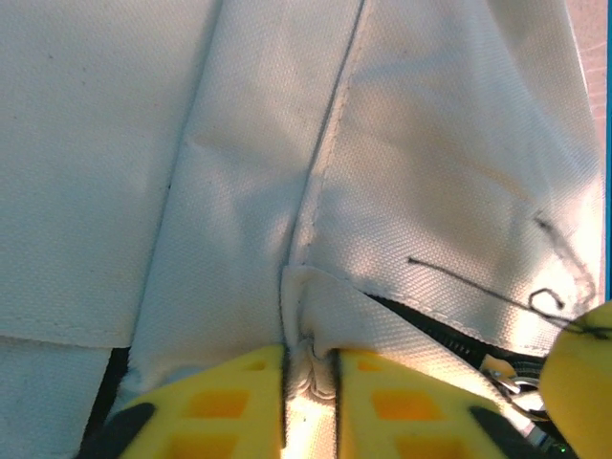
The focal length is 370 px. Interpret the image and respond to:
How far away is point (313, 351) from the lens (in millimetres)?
100

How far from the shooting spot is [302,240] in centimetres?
10.7

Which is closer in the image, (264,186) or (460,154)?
(264,186)

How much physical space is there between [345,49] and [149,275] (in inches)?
3.51

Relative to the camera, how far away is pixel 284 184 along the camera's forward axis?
108mm

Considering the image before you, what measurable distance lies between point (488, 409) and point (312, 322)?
0.159 feet

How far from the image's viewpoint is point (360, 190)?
117 mm

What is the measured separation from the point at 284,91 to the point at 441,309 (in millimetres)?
83

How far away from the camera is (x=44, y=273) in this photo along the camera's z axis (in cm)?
8.7

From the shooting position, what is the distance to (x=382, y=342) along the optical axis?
0.097 metres

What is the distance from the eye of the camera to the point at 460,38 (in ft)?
0.432

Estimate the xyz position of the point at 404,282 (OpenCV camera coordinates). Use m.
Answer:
(0.030, 0.017, 0.115)

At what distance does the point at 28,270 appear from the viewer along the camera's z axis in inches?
3.37

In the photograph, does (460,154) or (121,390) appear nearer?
(121,390)

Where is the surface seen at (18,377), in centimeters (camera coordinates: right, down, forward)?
(-6.8, 3.5, 8.7)

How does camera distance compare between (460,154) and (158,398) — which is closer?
(158,398)

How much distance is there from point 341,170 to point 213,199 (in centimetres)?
4.0

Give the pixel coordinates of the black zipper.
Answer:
[458, 342]
